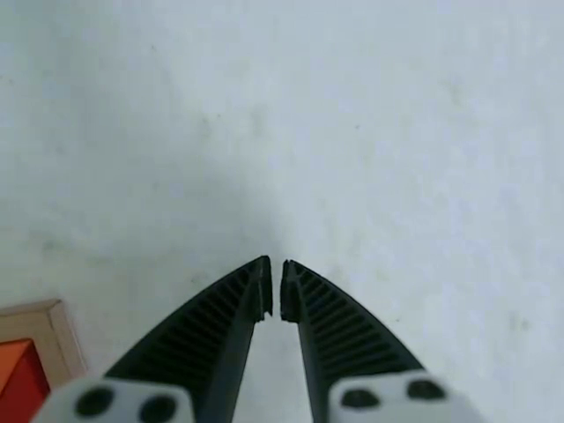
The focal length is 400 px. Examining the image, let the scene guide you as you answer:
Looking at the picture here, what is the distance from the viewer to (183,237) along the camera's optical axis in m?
0.134

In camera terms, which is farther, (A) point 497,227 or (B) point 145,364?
(A) point 497,227

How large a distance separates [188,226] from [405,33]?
90 mm

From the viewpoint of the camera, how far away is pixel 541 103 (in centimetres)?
11.7

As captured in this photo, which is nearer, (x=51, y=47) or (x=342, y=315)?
(x=342, y=315)

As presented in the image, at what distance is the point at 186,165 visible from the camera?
129 millimetres

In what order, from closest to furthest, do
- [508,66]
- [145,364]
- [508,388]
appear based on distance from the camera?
[145,364] → [508,66] → [508,388]

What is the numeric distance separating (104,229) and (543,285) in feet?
0.481

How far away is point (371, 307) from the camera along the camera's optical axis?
13.6 centimetres

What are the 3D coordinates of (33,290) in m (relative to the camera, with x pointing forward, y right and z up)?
(0.143, -0.093, -0.028)

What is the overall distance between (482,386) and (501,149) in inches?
3.23

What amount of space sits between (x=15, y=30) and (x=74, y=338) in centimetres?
10.6

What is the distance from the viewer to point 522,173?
122 mm

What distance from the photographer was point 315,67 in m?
0.119

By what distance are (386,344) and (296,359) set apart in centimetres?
6.1

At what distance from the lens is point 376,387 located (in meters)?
0.072

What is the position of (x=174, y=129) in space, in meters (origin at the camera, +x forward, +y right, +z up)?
(0.127, -0.037, 0.026)

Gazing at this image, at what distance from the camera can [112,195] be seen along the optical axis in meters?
0.133

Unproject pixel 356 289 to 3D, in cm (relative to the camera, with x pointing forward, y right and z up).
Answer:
(13.4, 2.2, -2.6)

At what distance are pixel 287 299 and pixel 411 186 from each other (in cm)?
5.2

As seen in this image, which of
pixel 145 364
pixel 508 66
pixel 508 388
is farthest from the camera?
pixel 508 388

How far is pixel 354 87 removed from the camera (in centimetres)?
12.0
